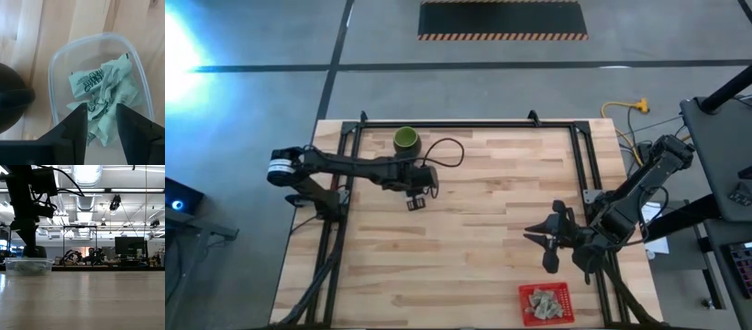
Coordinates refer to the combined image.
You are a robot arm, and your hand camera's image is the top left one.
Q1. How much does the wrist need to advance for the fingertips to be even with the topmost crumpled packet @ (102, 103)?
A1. approximately 4.4 centimetres

